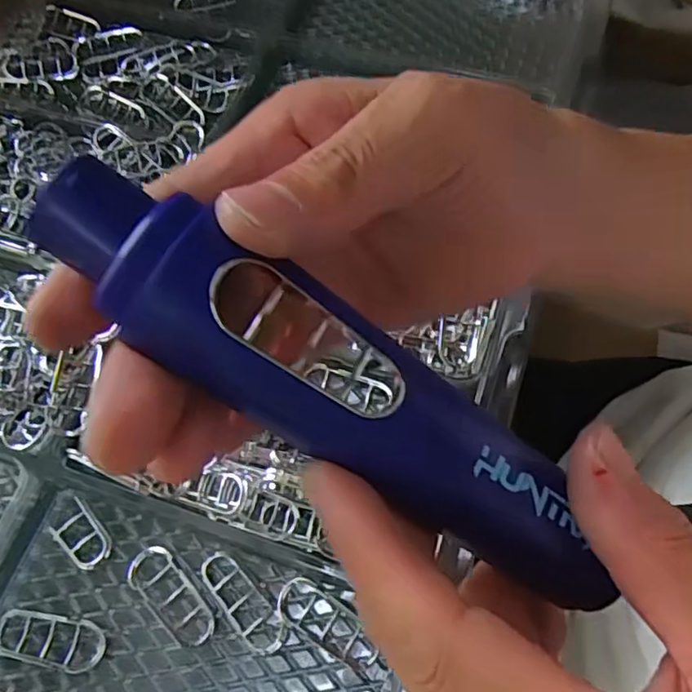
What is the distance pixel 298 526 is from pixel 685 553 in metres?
0.194

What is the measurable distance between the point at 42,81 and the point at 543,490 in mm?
457

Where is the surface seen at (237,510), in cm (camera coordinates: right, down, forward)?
(-5.3, 8.0, 30.8)

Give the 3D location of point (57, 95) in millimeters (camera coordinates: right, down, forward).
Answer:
(-205, -179, 450)

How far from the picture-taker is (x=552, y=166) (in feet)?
0.644

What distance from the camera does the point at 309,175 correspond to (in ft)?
0.475

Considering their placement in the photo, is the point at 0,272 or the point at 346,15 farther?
the point at 346,15

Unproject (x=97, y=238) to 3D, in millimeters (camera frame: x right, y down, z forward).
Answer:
(-55, -24, 141)

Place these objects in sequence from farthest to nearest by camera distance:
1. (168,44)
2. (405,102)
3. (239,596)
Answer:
(168,44) > (239,596) > (405,102)

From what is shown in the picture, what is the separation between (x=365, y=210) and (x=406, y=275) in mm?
55

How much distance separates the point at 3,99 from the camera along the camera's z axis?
17.34 inches

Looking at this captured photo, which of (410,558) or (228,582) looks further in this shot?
(228,582)

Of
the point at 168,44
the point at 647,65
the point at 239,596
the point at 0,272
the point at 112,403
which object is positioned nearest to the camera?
the point at 112,403

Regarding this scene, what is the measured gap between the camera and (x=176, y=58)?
1.473ft

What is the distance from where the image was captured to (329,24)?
18.30 inches

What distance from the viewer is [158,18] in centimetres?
46.0

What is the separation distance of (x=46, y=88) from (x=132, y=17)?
83 mm

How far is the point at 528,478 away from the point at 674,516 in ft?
0.113

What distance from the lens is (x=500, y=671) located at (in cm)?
12.4

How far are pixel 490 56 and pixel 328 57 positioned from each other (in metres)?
0.112

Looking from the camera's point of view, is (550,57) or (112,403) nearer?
(112,403)

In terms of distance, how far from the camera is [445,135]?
6.22 inches

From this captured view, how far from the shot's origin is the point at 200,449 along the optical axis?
152 millimetres
